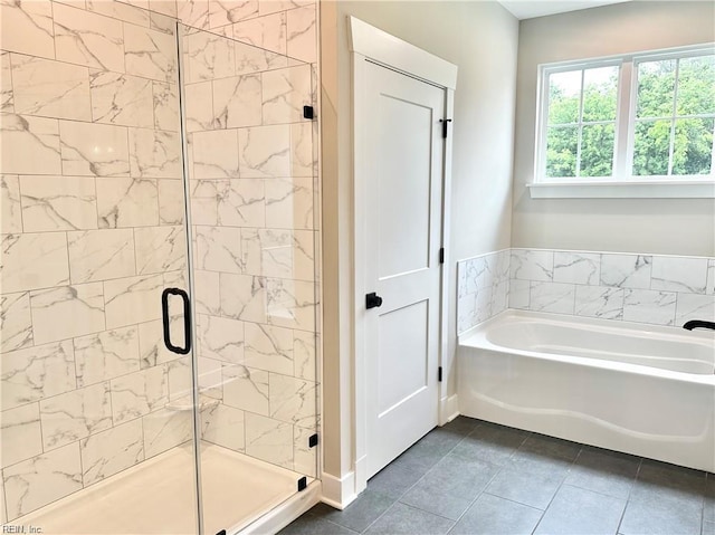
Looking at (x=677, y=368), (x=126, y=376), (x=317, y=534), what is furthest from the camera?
(x=677, y=368)

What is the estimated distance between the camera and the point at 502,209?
3912 mm

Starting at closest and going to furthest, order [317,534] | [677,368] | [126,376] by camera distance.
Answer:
[317,534] → [126,376] → [677,368]

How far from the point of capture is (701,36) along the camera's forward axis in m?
3.32

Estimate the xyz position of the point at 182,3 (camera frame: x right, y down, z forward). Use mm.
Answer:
(-914, -1379, 2736)

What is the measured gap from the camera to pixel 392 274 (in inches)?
106

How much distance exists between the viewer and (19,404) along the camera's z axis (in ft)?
7.28

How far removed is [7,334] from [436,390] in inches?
88.2

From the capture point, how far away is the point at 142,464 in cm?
271

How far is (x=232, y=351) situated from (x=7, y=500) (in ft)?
3.62

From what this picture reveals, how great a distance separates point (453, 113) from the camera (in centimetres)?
310

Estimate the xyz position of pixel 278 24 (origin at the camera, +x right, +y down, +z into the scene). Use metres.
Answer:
(-0.35, -1.08, 2.33)

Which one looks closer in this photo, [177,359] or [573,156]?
[177,359]

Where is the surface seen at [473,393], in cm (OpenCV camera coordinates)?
(75, 82, 338)

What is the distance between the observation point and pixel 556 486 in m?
2.58

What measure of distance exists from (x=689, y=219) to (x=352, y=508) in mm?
2823

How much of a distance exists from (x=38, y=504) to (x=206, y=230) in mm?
1422

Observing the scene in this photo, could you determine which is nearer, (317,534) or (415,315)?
(317,534)

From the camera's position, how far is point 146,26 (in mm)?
2650

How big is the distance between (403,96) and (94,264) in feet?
5.62

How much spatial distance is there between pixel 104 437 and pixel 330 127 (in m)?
1.86

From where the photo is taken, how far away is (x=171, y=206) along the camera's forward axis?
9.19ft

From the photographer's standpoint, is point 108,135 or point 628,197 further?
point 628,197
